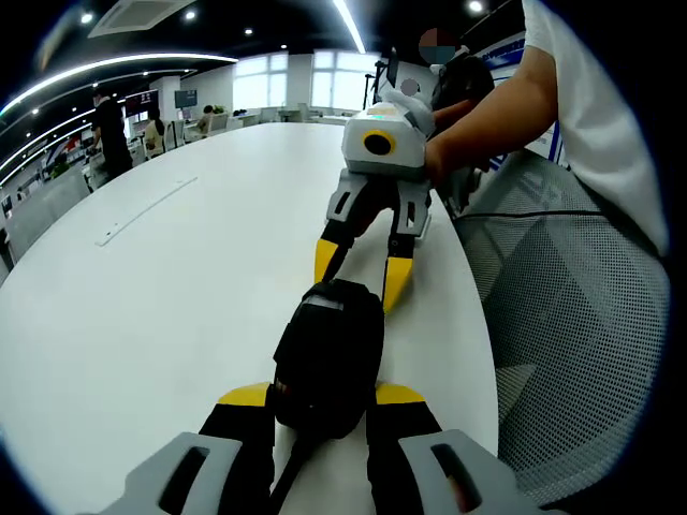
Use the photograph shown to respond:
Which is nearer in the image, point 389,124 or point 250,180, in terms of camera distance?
point 389,124

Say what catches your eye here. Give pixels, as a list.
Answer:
- mesh chair (569, 311)

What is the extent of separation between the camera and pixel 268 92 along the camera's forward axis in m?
4.506

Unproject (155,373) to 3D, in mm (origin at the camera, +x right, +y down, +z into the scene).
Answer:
(-147, 86, 133)

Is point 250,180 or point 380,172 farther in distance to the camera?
point 250,180

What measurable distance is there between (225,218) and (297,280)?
0.176 metres

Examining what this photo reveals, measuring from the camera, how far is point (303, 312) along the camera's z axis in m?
0.093

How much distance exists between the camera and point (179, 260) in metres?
0.239

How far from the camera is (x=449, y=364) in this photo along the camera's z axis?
168mm

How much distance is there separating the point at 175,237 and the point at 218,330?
0.189m

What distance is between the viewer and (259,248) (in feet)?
0.873

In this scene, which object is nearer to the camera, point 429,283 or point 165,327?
point 165,327

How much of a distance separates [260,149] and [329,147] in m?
0.245

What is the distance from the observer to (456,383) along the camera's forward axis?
0.153m

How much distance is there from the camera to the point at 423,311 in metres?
0.212

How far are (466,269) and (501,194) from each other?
0.154 m

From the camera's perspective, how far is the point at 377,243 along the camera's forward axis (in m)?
0.293

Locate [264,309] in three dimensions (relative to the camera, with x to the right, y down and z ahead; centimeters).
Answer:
(-6.1, 3.5, 19.9)
